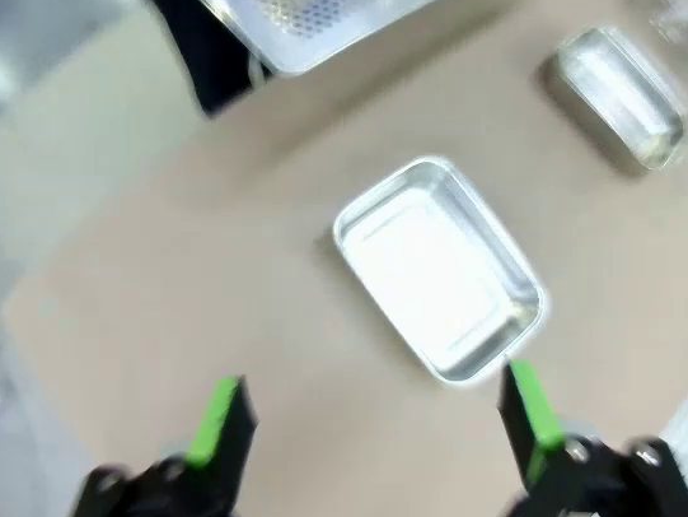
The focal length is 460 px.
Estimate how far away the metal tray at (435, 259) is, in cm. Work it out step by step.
True size ≈ 13.5 cm
Edge pixels: (385, 314), (502, 226)
Apparent size = √((502 − 385)² + (314 − 226)²) = 146 px
Depth = focal length × true size / apparent size = 460 × 13.5 / 146 = 42.5 cm
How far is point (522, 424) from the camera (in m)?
0.110
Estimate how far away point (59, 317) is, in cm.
38.8
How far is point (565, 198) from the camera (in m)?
0.487
